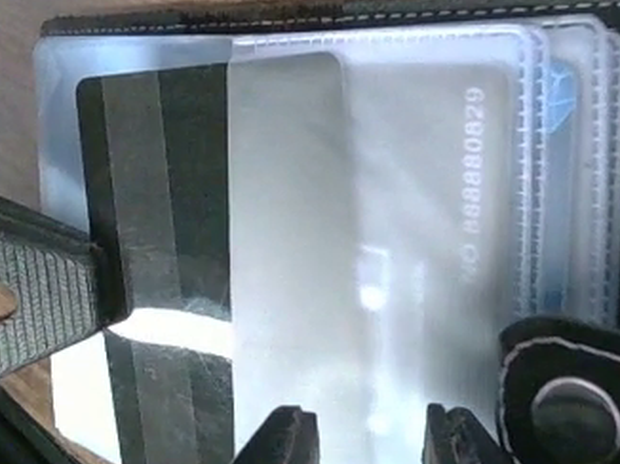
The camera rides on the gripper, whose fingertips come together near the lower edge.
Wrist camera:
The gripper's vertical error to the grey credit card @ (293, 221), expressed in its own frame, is 16 mm up.
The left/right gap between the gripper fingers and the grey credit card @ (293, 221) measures 12 mm left.
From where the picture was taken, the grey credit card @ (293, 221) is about 118 mm away.
